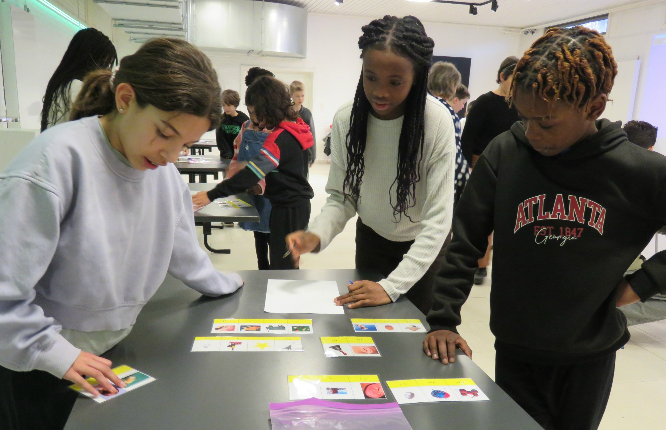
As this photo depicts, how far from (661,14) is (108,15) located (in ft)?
29.9

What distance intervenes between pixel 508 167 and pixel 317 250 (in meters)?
0.58

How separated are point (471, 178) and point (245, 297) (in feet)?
2.18

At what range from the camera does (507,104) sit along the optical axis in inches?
108

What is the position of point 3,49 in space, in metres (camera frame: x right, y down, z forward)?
(-2.41, -1.21, 3.42)

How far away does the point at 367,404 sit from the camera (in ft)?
2.64

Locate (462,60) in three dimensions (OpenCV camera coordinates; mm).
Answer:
(3090, -3704, 11227)

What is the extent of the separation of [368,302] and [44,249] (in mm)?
735

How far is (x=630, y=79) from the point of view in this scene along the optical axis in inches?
326

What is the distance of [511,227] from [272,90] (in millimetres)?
1662

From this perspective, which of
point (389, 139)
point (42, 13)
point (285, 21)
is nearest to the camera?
point (389, 139)

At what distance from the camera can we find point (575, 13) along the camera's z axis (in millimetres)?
9430

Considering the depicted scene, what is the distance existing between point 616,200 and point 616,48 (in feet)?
32.0

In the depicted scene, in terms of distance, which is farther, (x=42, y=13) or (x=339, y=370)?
(x=42, y=13)

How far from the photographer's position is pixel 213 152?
1066 centimetres

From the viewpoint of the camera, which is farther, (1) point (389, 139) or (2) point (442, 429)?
(1) point (389, 139)

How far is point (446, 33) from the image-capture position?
11.2 metres

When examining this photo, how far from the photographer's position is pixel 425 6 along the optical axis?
9.53 meters

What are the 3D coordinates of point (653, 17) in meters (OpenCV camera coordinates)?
(5.54, -3.40, 8.10)

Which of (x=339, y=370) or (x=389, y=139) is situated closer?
(x=339, y=370)

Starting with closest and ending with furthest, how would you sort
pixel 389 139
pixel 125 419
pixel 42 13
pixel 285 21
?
pixel 125 419
pixel 389 139
pixel 42 13
pixel 285 21

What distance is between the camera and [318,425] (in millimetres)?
732

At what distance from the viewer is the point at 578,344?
1.00m
